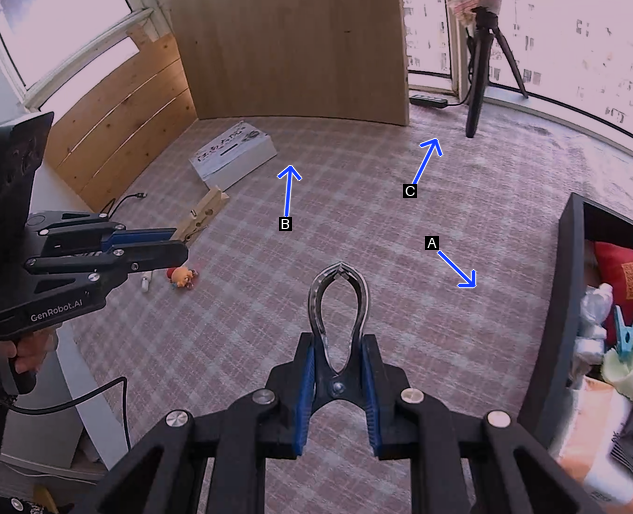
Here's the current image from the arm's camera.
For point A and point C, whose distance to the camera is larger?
Point C
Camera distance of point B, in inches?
About 15.8 in
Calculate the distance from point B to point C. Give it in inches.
About 8.2 in
